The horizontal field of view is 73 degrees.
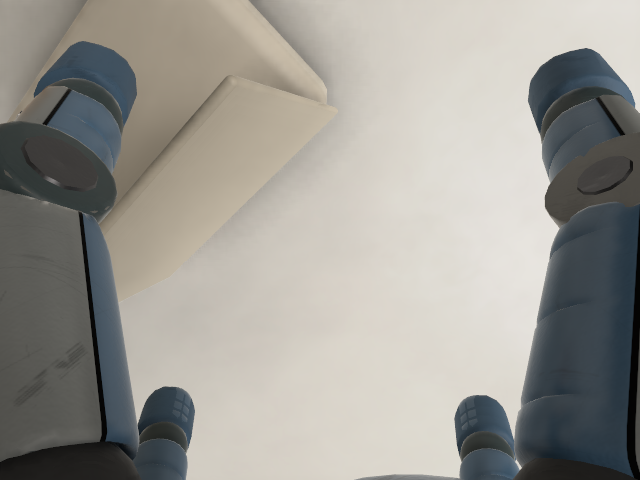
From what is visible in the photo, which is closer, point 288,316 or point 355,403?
point 288,316

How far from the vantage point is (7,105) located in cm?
29.6

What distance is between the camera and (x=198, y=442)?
1.487 ft

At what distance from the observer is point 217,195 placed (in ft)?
0.674

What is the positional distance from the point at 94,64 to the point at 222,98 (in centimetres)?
3.2

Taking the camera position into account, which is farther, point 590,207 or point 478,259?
point 478,259

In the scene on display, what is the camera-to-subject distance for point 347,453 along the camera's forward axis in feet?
1.494

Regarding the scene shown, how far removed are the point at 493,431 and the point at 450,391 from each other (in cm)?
26.4

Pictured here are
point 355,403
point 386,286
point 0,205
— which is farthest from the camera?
point 355,403

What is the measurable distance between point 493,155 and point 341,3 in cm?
14.4

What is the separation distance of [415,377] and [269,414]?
0.490ft

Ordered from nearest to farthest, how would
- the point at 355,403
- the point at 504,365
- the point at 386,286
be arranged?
the point at 386,286, the point at 504,365, the point at 355,403

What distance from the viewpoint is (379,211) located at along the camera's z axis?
0.325m

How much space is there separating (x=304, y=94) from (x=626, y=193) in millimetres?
197

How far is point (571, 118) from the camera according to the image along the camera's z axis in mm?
92

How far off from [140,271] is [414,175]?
194 mm

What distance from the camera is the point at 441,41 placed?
0.888 feet

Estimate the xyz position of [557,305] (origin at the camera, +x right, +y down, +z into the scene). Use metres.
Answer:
(0.034, 0.009, 0.062)

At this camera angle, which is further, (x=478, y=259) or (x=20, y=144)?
(x=478, y=259)

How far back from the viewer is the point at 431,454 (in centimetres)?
45.2

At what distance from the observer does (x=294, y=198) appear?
32.2cm

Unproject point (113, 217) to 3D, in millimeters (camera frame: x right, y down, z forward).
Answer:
(-67, -7, 141)

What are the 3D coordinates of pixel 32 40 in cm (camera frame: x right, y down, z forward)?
(-18.4, -12.8, 27.6)
